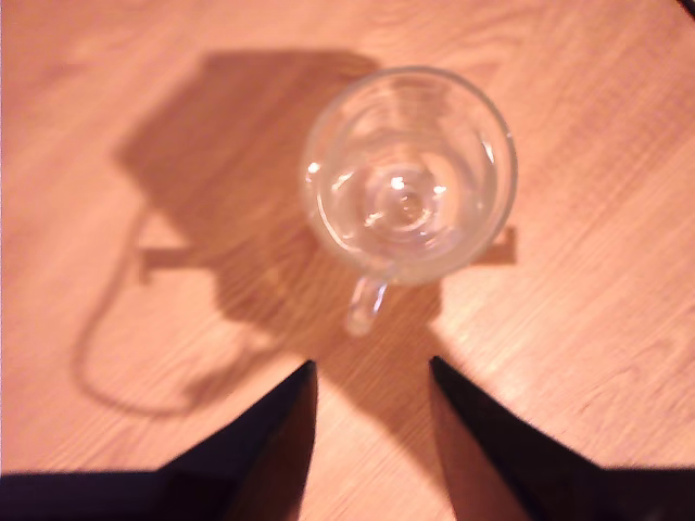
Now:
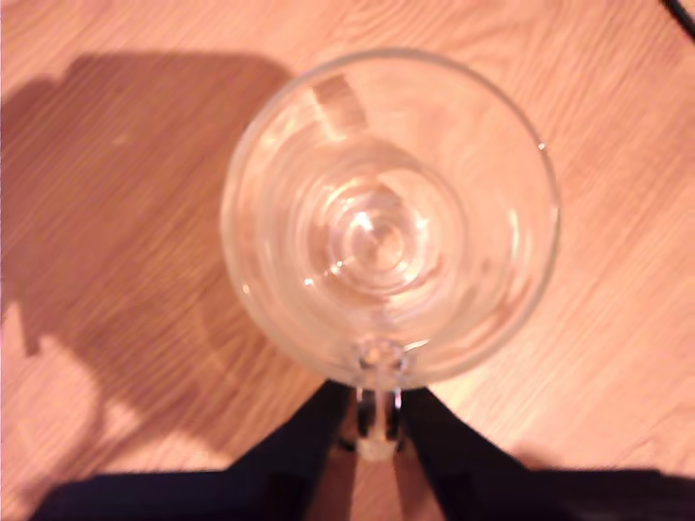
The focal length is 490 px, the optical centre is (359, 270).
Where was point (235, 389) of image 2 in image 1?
[286, 297]
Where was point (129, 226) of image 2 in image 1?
[216, 169]
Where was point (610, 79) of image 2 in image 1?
[612, 55]
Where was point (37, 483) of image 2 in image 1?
[143, 355]
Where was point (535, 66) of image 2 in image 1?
[545, 44]
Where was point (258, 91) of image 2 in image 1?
[315, 67]
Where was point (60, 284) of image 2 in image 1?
[166, 211]
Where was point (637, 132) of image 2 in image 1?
[635, 101]
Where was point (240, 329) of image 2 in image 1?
[290, 253]
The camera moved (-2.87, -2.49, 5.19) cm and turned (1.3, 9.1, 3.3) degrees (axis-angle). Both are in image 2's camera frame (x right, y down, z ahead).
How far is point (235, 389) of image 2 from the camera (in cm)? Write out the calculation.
Match in image 1: (286, 297)
Lens distortion: small
Corrected for the turn = (286, 297) rotated by (-1.3, -9.1, -3.3) degrees = (206, 316)
Parallax in y = 316 - 389 = -73 px
Pixels from centre = 316 - 270 = 46 px
Depth = (focal length × move down - pixels from centre × move ahead) / parallax = (490 × (-2.49) - 46 × 5.19) / (-73) = (-1220.1 - 238.74) / (-73) = -1458.84 / (-73) = 20.0 cm
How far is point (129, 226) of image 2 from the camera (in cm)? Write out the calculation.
Match in image 1: (216, 169)
Lens distortion: small
Corrected for the turn = (216, 169) rotated by (-1.3, -9.1, -3.3) degrees = (122, 186)
Parallax in y = 186 - 226 = -40 px
Pixels from centre = 186 - 270 = -84 px
Depth = (focal length × move down - pixels from centre × move ahead) / parallax = (490 × (-2.49) - (-84) × 5.19) / (-40) = (-1220.1 - (-435.96)) / (-40) = -784.14 / (-40) = 19.6 cm
